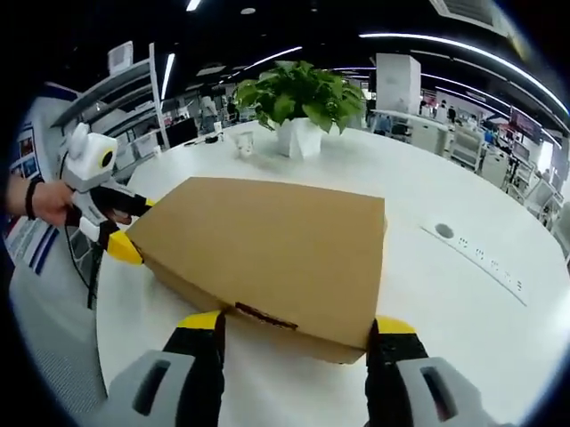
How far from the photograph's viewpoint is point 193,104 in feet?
14.325

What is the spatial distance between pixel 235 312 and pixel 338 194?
139mm

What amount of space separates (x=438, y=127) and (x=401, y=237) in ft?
9.204

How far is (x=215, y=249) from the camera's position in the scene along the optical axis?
0.135m

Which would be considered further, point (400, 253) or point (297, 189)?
point (400, 253)

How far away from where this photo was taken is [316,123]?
0.409 m

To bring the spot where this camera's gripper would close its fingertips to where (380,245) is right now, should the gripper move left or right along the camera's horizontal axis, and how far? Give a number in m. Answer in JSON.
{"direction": "right", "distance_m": 0.051}

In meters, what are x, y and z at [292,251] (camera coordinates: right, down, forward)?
(-0.002, 0.015, 0.127)

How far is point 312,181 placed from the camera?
417 millimetres

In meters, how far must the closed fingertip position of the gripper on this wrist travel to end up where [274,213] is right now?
0.082

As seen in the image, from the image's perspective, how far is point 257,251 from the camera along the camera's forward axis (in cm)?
13.0

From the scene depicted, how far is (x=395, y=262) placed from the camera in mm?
228

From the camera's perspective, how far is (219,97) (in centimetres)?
460.7

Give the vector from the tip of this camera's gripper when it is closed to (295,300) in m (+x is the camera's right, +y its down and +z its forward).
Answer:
(-0.011, -0.016, -0.028)

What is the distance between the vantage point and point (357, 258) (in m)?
0.119

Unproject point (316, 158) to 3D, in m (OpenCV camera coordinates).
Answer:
(0.065, -0.213, 0.534)

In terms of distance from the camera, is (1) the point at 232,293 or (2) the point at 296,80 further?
(2) the point at 296,80

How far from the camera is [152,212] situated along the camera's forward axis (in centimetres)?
19.5

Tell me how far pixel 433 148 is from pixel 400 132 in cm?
168.8

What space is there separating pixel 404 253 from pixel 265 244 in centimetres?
21.0

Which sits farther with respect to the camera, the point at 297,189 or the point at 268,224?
the point at 297,189

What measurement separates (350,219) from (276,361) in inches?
5.88

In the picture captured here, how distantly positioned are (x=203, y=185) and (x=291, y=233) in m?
0.164

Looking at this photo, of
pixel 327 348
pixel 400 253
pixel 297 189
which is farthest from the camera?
pixel 400 253

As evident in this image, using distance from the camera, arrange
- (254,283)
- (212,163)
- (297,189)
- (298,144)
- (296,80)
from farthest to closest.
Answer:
(212,163) > (298,144) > (296,80) > (297,189) > (254,283)

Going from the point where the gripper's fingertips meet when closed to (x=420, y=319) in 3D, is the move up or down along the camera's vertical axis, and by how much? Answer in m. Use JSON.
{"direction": "down", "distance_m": 0.048}

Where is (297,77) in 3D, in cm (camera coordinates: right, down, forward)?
(0.5, -39.6, 37.1)
